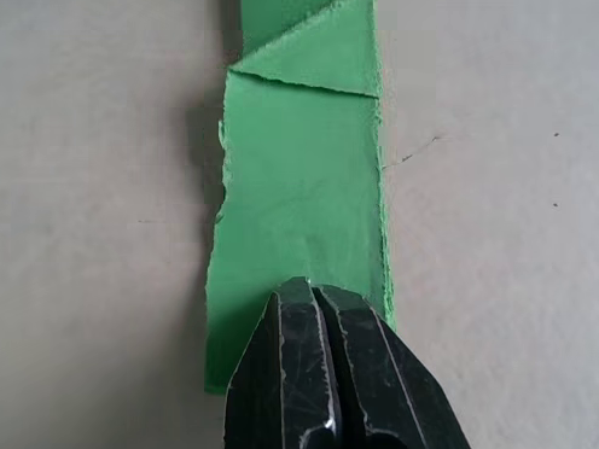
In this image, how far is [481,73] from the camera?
13.6 centimetres

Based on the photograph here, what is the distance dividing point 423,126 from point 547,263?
0.046m

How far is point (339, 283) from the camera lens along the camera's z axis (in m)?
0.108

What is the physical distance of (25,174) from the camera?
111mm

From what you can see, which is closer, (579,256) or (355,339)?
(355,339)

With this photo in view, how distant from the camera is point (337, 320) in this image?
0.081 metres

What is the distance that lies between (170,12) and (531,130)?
10.5 centimetres

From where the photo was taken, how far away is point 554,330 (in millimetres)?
109

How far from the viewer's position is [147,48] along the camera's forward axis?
127mm

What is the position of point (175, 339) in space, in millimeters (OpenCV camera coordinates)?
(-27, 25, 100)

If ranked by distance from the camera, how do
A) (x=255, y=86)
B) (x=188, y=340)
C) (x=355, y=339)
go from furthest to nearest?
(x=255, y=86) > (x=188, y=340) > (x=355, y=339)

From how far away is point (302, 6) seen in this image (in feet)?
0.431

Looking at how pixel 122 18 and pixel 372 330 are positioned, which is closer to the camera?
pixel 372 330

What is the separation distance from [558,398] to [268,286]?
68mm

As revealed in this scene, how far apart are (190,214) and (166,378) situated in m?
0.037

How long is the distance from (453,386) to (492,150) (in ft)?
0.205

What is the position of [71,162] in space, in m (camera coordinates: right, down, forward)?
(-0.055, -0.015, 0.113)

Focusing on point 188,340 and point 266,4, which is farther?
point 266,4

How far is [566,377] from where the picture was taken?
0.345 feet

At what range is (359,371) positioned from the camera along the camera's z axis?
0.215ft

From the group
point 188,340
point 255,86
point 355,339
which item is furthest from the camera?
point 255,86

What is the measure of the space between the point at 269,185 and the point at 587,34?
0.109 m

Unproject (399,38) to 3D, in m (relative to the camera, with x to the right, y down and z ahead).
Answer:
(0.028, -0.053, 0.137)
